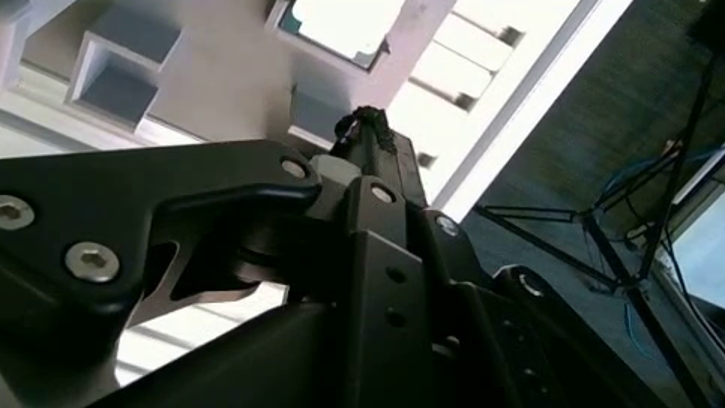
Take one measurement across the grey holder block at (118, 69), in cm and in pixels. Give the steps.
Physical span ≈ 5.1 cm
Endpoints: (99, 116), (141, 15)
Span in the image = √((141 − 99)² + (116 − 15)²) = 109 px
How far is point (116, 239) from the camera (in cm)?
8.1
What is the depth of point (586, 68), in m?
1.185
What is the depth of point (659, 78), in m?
1.199
